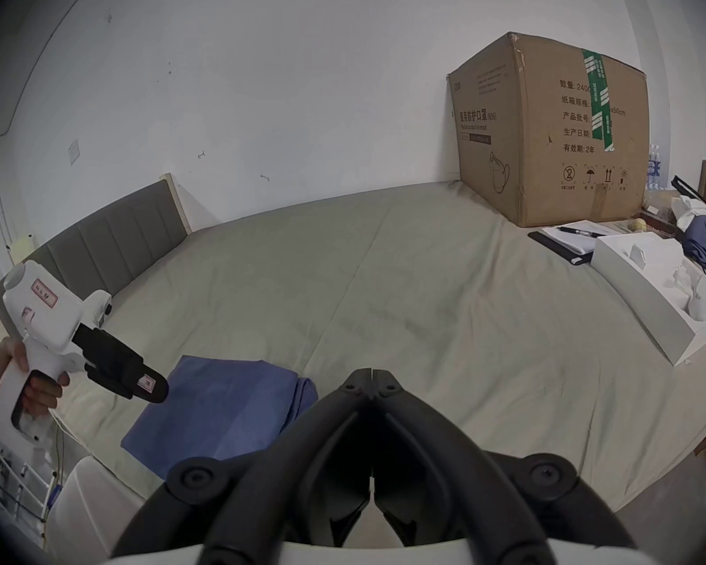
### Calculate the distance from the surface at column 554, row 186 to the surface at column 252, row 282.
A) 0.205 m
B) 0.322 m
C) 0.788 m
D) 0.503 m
C

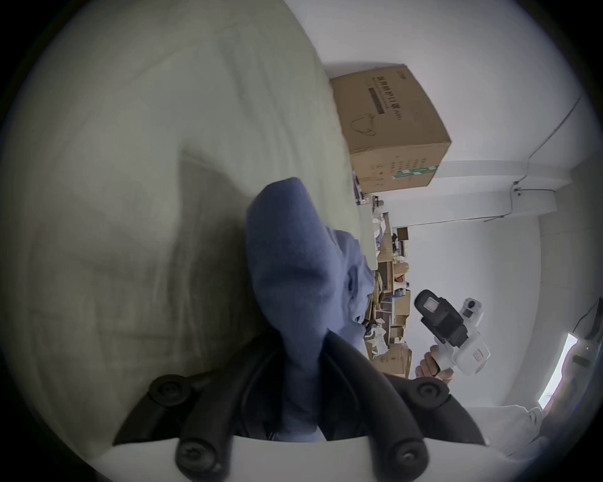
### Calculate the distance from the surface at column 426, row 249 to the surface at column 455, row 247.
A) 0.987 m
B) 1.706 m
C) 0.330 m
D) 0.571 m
D

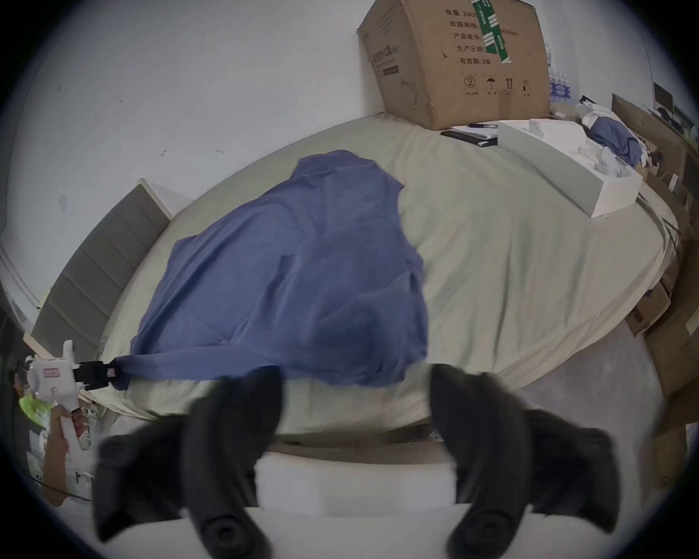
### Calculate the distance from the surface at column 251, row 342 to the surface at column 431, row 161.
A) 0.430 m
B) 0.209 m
A

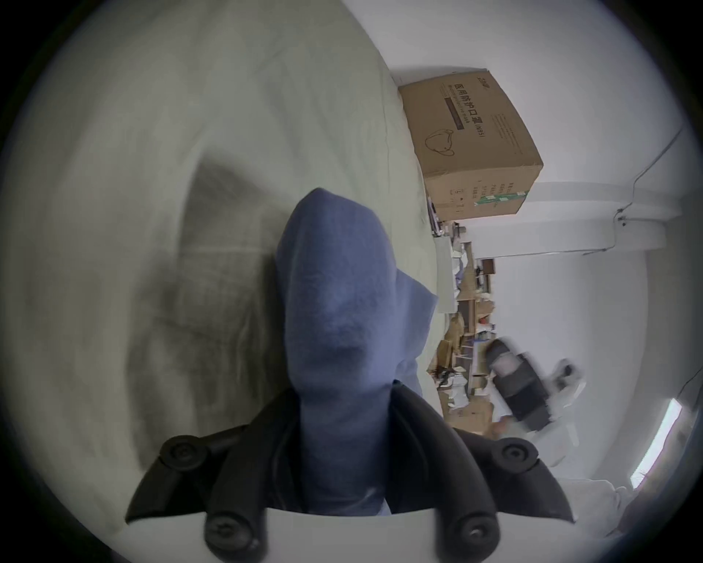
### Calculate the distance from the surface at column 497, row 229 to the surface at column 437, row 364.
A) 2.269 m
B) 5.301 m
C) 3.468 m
A

